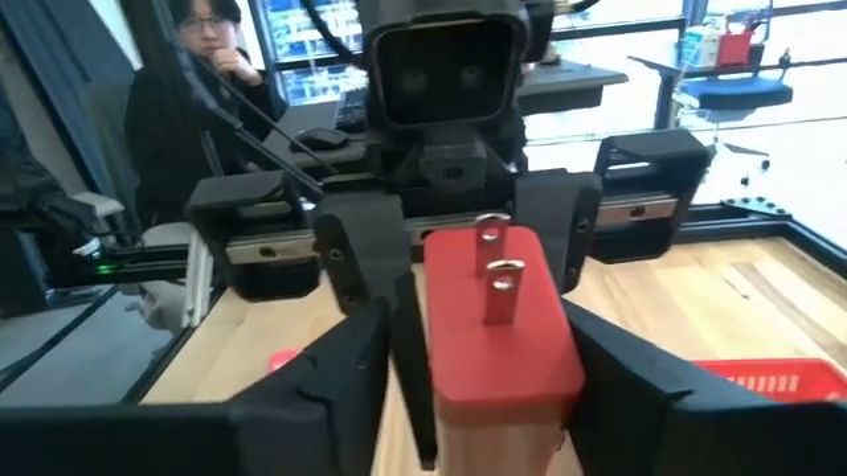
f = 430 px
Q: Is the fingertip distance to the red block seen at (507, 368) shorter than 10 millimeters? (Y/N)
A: N.
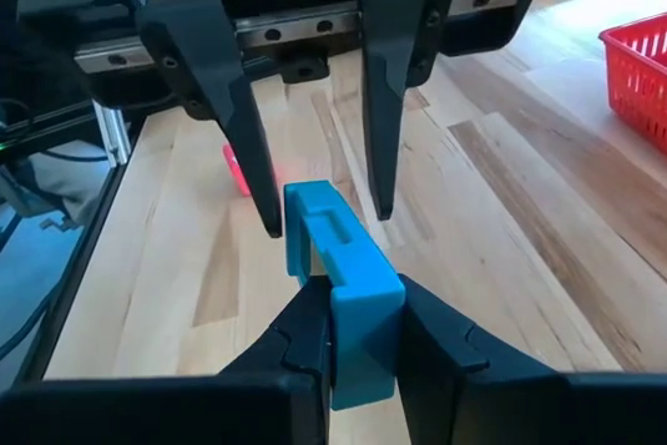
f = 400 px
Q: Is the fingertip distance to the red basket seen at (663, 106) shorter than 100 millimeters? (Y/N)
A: N.
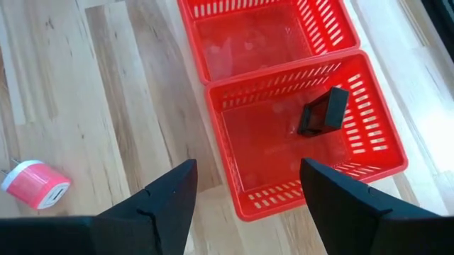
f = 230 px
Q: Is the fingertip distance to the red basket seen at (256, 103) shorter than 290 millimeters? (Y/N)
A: Y.
